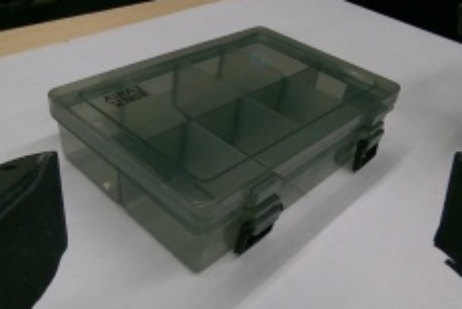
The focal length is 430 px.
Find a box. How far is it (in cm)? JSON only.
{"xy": [188, 136], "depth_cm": 25.3}
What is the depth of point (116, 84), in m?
0.282
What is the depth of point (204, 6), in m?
0.523
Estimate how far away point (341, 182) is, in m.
0.293
